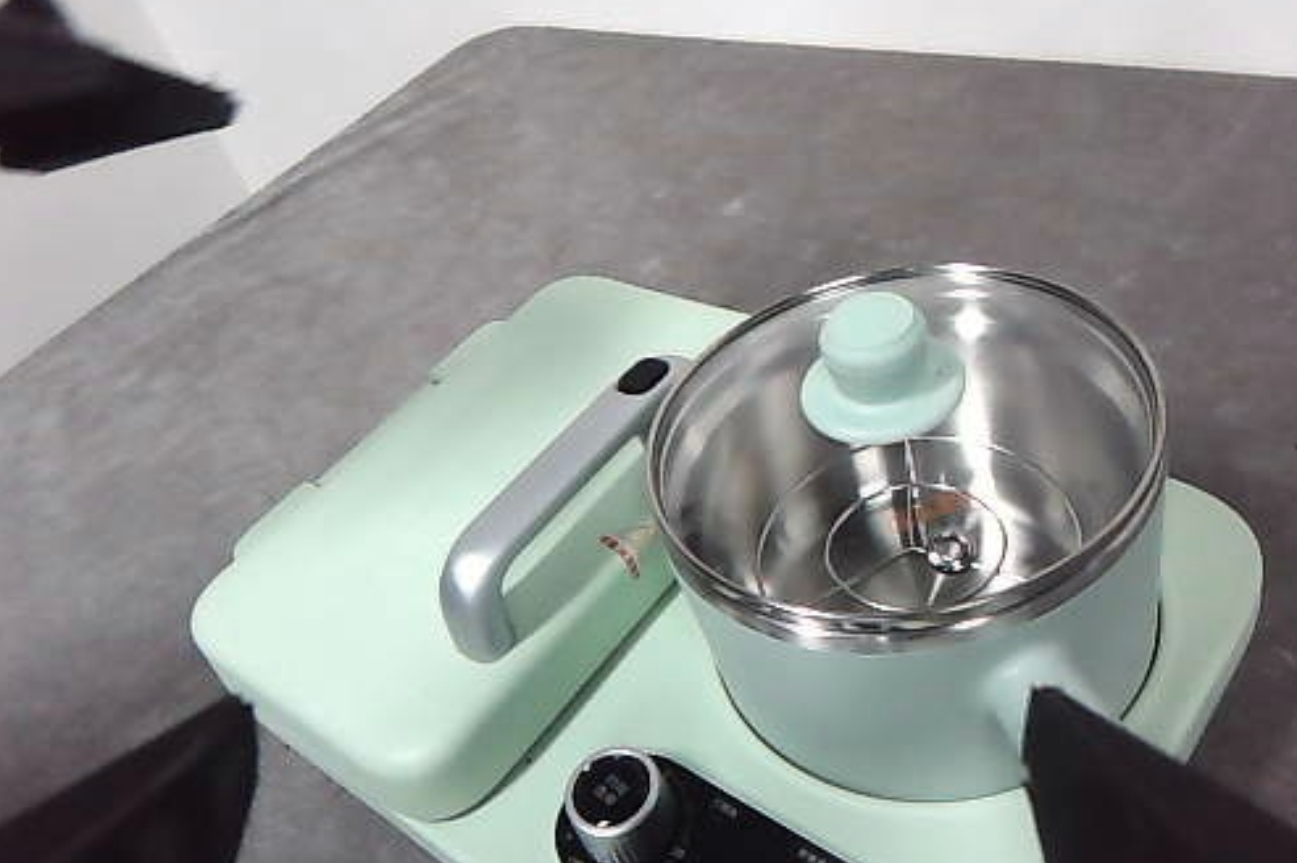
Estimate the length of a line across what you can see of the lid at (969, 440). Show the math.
Physical size: about 15.2 cm
Endpoints: (655, 509), (1162, 398)
Size in the image = sqrt((1162 - 655)^2 + (509 - 398)^2) = 519 px
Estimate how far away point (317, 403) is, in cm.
72.0
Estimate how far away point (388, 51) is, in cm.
121.5
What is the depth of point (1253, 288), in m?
0.569
